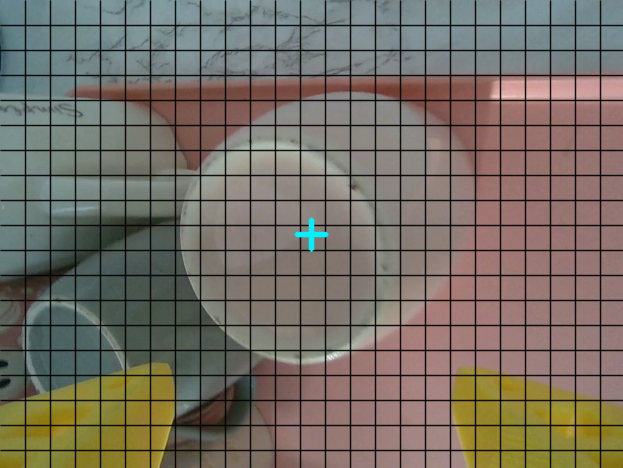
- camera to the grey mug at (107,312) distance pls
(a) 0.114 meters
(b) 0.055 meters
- a
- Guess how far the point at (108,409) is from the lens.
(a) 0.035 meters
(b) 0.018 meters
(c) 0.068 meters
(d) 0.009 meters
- c
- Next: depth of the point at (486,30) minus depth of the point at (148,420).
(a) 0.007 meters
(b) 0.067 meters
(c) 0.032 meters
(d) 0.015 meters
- b
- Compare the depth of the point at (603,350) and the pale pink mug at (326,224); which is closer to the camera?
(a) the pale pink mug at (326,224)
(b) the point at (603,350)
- a
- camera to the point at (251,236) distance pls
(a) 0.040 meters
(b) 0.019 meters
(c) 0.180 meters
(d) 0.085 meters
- d
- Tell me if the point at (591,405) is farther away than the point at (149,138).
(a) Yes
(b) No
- b
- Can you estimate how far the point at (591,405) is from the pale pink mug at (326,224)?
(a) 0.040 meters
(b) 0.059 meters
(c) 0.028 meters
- b
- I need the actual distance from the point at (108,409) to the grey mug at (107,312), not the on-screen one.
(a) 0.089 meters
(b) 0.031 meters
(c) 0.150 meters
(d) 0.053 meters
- d
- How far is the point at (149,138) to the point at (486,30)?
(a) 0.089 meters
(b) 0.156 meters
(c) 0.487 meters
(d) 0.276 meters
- b
